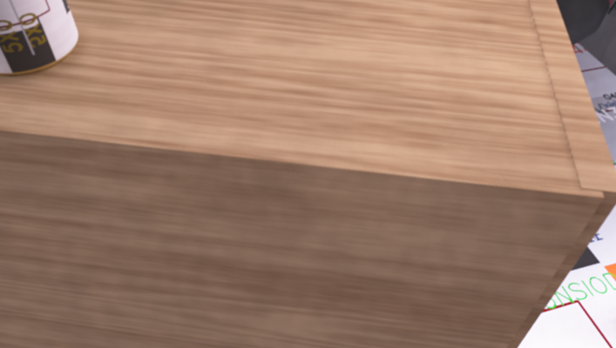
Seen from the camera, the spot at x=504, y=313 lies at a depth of 29 centimeters.
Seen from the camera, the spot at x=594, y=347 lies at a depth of 52 centimeters.
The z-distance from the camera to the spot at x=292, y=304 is 31 centimeters.
